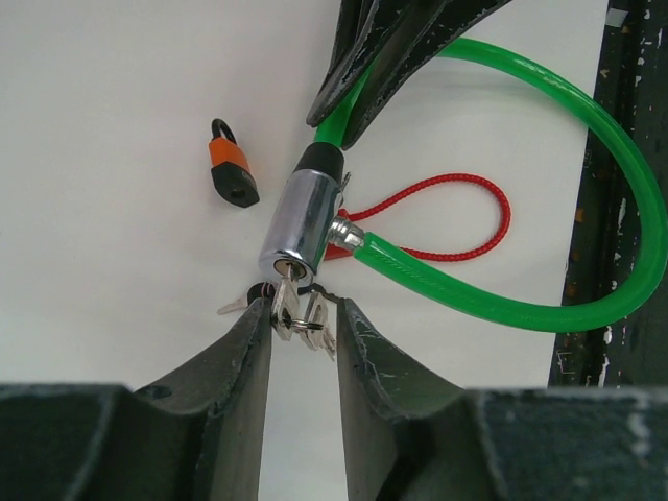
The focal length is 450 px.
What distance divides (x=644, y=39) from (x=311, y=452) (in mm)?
353

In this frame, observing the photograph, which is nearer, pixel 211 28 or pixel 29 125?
pixel 211 28

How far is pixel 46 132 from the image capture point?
1.513ft

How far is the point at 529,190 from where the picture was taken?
30.4 cm

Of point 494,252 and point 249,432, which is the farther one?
point 494,252

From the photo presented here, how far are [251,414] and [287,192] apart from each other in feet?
0.29

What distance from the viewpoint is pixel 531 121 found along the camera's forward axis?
1.024ft

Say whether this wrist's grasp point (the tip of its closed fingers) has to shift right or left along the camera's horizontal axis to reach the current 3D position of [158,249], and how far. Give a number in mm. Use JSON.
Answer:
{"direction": "left", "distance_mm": 144}

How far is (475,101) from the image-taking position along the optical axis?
1.072ft

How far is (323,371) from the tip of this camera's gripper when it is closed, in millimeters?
185

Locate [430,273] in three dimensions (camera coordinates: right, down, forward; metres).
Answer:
(0.037, 0.009, 0.176)

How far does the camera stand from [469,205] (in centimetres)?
31.3

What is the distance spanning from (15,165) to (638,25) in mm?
573

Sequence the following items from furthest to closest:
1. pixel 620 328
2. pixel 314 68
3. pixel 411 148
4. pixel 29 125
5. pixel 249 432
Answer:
pixel 29 125, pixel 314 68, pixel 411 148, pixel 620 328, pixel 249 432

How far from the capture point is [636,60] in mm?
300

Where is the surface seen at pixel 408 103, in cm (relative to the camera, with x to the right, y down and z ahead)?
(5.6, -11.1, 34.2)

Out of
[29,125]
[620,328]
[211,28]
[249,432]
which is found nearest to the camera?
[249,432]

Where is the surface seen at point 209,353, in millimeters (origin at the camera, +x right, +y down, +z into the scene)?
(-26, 21, 92)

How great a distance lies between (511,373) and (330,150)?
0.639 feet

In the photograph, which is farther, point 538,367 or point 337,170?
point 538,367

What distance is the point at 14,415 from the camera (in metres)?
0.03

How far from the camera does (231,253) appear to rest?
36.2cm

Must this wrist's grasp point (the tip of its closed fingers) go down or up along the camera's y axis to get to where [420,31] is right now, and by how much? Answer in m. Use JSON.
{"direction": "up", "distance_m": 0.098}

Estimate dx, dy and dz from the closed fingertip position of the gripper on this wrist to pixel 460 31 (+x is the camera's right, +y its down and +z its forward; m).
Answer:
(0.056, -0.098, 0.016)

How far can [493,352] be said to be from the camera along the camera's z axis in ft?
0.95

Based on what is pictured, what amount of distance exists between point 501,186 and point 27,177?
1.520 ft

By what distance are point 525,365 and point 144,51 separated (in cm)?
44.1
